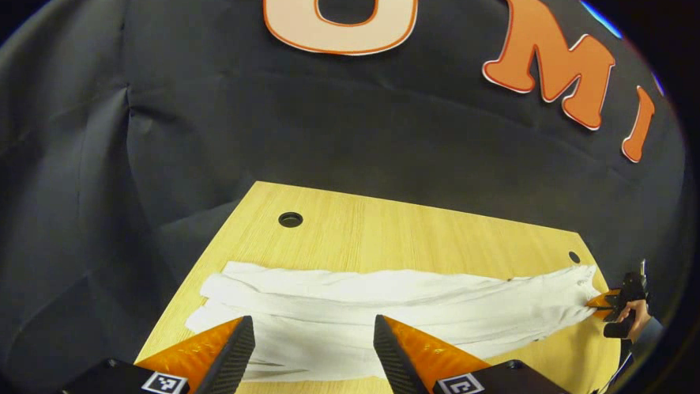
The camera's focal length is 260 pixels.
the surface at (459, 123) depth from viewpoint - 476 millimeters
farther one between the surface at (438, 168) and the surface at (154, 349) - the surface at (438, 168)
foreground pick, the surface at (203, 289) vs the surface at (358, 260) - the surface at (203, 289)
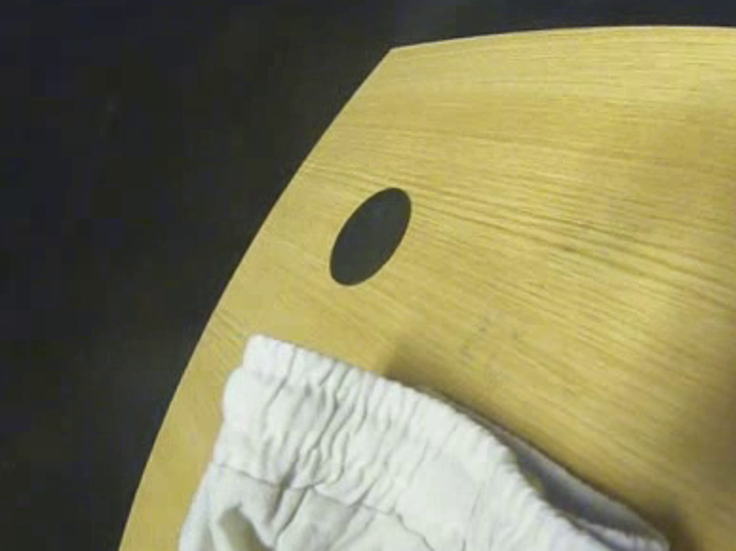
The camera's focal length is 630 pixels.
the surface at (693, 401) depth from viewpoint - 123 millimeters
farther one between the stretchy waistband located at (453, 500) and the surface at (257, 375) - the surface at (257, 375)
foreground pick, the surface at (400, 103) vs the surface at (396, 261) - the surface at (396, 261)
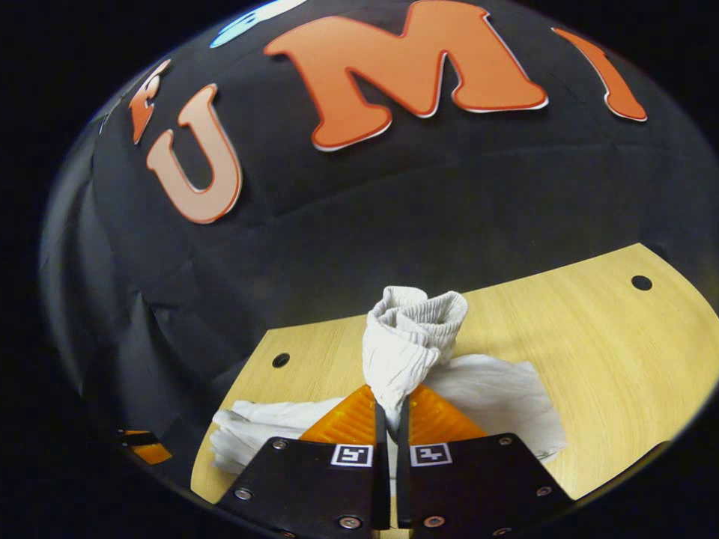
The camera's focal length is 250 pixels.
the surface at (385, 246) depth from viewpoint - 400 millimeters
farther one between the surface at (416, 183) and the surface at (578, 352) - the surface at (416, 183)
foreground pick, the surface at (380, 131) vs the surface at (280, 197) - the surface at (380, 131)
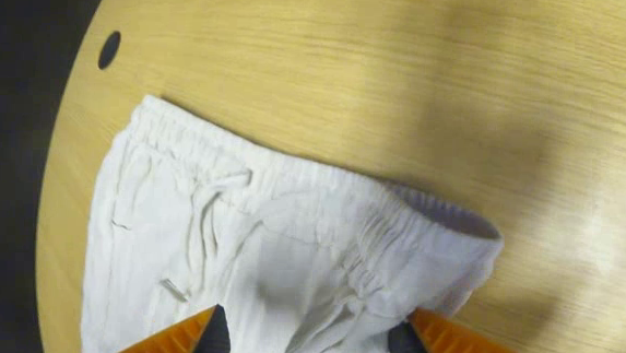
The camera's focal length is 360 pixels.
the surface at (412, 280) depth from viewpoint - 134 millimeters
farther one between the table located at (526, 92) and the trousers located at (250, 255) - the trousers
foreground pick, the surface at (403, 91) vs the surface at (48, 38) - the surface at (403, 91)
